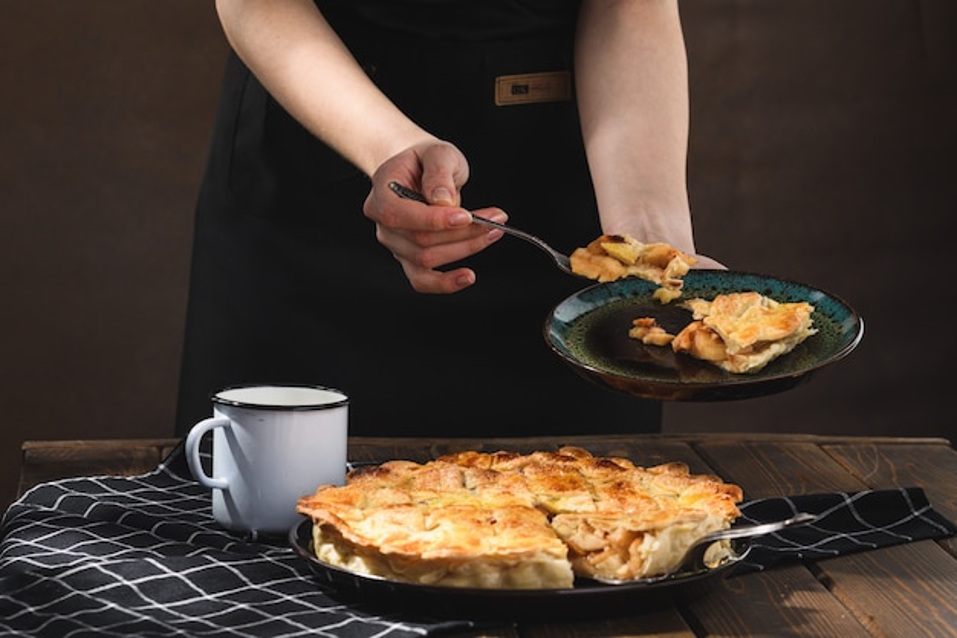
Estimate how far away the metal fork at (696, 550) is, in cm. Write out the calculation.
Endpoints: (594, 580), (816, 516)
True size ≈ 13.6 cm
Apparent size = √((816 - 594)² + (580 - 516)²) = 231 px
Focal length ≈ 2550 px
Depth = focal length × true size / apparent size = 2550 × 13.6 / 231 = 150.1 cm
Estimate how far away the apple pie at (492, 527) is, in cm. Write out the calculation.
Endpoints: (311, 533), (740, 511)
True size ≈ 25.4 cm
Apparent size = √((740 - 311)² + (533 - 511)²) = 430 px
Depth = focal length × true size / apparent size = 2550 × 25.4 / 430 = 150.6 cm
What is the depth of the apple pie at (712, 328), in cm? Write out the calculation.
Endpoints: (629, 335), (814, 312)
True size ≈ 12.4 cm
Apparent size = √((814 - 629)² + (335 - 312)²) = 186 px
Depth = focal length × true size / apparent size = 2550 × 12.4 / 186 = 170.0 cm
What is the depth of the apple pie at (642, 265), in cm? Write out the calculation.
Endpoints: (571, 254), (682, 289)
True size ≈ 8.2 cm
Apparent size = √((682 - 571)² + (289 - 254)²) = 116 px
Depth = focal length × true size / apparent size = 2550 × 8.2 / 116 = 180.3 cm
